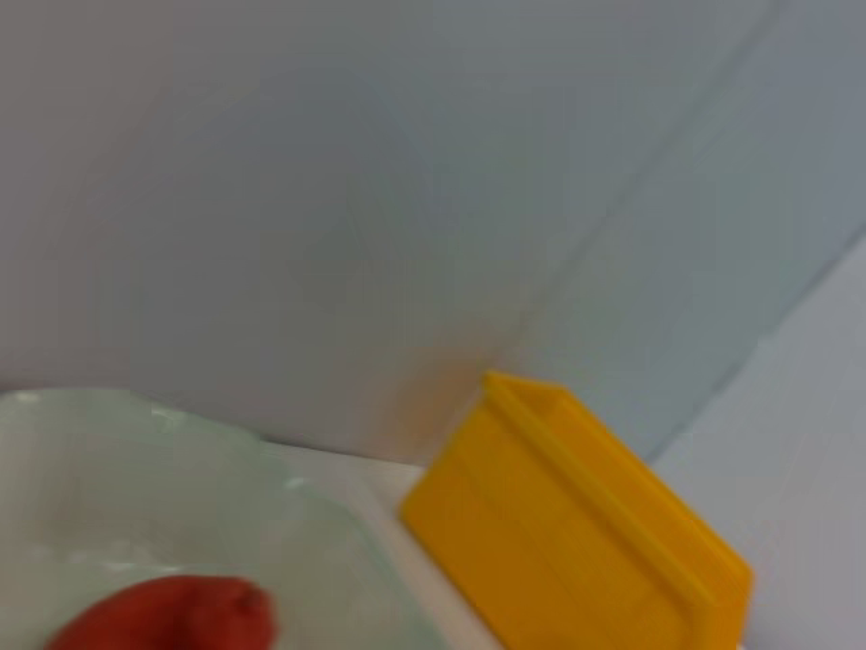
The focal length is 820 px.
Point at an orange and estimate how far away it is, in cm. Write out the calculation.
Pixel: (163, 618)
Edges: (83, 612), (274, 612)
Size in the image = 274 − 83 = 191 px
Actual size ≈ 6.4 cm
Depth = focal length × actual size ÷ size in the image = 820 × 6.4 ÷ 191 = 27.5 cm
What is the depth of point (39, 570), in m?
0.324
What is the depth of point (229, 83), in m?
0.364
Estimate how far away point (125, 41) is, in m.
0.329
